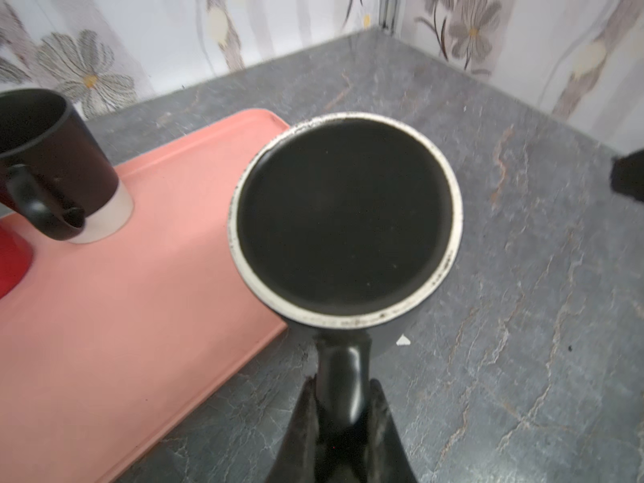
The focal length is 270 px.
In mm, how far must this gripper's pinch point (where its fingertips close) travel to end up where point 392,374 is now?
136

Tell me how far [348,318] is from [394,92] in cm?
45.7

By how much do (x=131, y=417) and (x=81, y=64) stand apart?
17.68 inches

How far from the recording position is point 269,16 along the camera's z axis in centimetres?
50.0

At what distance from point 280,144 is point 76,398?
0.24 metres

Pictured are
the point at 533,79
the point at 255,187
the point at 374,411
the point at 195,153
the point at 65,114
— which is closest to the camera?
the point at 374,411

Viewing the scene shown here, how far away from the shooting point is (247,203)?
91 mm

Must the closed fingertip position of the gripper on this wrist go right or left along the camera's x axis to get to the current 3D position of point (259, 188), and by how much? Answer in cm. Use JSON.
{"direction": "left", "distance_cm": 2.8}

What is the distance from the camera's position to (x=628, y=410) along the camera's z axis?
0.19 m

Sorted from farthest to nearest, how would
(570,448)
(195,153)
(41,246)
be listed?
(195,153), (41,246), (570,448)

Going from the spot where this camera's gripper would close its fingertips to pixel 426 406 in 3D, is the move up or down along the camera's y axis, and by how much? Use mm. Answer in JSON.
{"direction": "down", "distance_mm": 66}

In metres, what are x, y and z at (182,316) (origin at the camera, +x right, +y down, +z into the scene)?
(-0.117, 0.060, 0.240)

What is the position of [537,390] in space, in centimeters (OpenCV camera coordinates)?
(17.0, 11.0, 20.0)

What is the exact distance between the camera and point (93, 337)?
234 millimetres

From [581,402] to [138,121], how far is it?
0.57 meters

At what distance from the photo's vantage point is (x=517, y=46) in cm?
45.7

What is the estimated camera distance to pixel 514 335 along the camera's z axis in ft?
0.73

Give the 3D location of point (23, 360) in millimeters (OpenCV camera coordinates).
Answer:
(-227, 84, 226)

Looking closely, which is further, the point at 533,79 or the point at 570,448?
the point at 533,79

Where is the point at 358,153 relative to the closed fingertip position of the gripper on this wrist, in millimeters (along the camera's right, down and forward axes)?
(6, -79, 1)

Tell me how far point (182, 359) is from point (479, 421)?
230 millimetres

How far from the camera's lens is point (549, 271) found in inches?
9.98

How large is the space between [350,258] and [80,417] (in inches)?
9.52

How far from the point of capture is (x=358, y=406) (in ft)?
0.24

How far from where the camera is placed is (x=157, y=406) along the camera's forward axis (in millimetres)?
205

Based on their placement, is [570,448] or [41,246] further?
[41,246]
